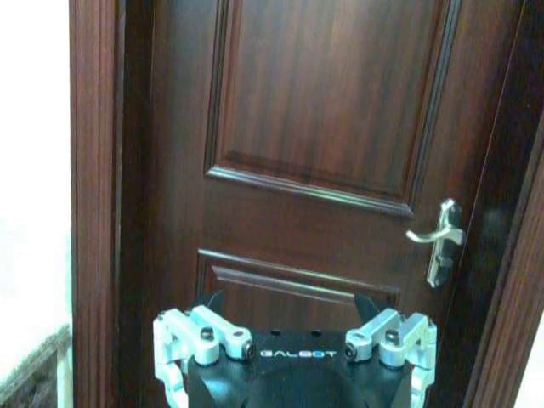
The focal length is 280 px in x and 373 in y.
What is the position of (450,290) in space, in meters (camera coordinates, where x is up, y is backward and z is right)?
(-0.129, -0.572, 0.364)

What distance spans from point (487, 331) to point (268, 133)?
1.597 feet

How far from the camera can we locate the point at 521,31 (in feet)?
1.599

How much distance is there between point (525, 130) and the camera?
18.38 inches

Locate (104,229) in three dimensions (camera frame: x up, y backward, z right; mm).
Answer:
(-27, -467, -290)

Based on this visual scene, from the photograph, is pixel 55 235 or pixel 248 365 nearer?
pixel 248 365

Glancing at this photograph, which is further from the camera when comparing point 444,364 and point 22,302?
point 444,364

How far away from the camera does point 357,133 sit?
1.766ft

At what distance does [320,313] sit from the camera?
1.948ft

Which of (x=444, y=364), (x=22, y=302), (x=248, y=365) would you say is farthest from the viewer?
(x=444, y=364)

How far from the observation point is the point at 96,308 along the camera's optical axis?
19.30 inches

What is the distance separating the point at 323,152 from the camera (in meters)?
0.546

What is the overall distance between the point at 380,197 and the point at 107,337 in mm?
553

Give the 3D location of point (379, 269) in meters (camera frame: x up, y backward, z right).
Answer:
(-0.098, -0.577, 0.218)

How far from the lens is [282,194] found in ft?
1.833

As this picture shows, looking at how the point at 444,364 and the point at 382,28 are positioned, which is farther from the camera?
the point at 444,364

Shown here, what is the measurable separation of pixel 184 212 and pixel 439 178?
20.31 inches

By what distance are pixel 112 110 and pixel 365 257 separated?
19.83 inches

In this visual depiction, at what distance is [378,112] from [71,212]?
0.559 meters

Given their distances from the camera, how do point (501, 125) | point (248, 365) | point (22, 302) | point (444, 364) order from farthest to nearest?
point (444, 364) → point (501, 125) → point (22, 302) → point (248, 365)

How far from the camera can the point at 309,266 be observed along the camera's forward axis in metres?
0.579

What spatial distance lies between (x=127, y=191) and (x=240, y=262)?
23.5 centimetres

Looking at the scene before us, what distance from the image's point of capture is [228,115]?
0.537 meters
